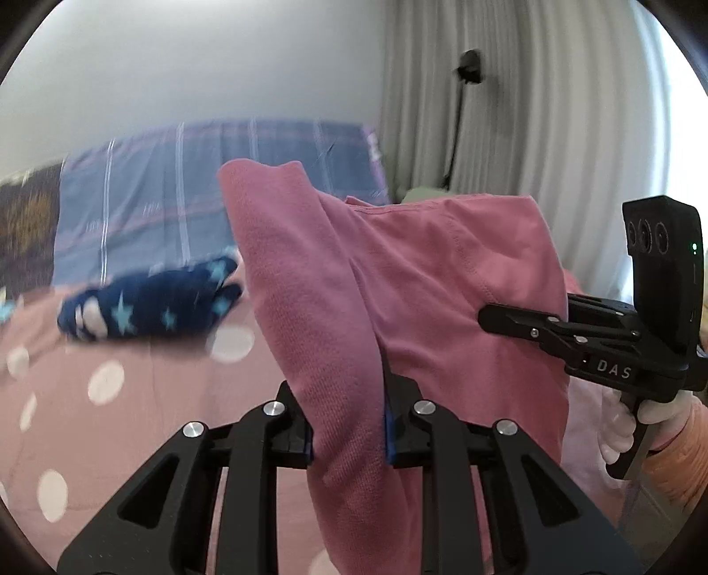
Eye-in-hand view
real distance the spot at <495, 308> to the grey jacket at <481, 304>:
no grey jacket in this image
